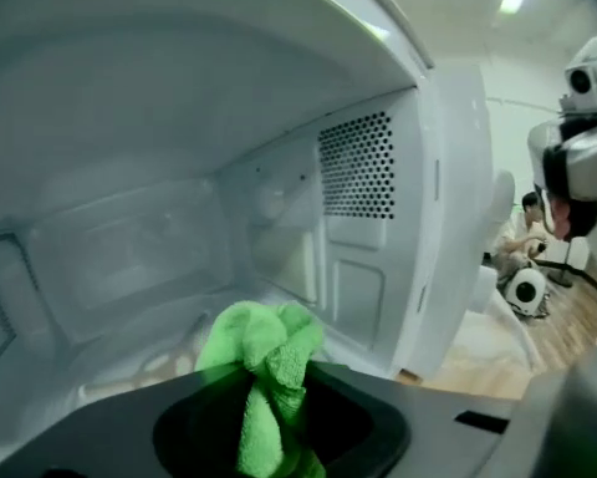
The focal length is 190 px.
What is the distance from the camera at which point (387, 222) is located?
4.05 inches

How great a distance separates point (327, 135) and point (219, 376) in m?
0.147

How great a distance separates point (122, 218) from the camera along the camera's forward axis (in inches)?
7.34

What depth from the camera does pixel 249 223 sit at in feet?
0.726

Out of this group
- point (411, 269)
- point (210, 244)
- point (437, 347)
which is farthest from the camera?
point (210, 244)

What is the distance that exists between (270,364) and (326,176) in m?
0.118

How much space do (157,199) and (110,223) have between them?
72mm

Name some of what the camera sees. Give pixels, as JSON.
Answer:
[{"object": "glass plate", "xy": [123, 382]}]

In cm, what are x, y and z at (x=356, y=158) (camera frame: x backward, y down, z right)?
(-11.0, -4.8, 3.5)

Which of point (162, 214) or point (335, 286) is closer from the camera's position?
point (335, 286)

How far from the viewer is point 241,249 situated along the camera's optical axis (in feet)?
0.841

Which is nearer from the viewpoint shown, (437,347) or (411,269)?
(411,269)

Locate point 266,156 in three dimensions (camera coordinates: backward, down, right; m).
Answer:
(-0.168, -0.077, -0.028)

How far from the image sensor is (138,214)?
20.1cm

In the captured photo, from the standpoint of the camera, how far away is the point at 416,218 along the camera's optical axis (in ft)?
0.298

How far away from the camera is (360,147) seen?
0.105 meters

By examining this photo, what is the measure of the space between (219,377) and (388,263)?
0.107m

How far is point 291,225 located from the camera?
0.164m
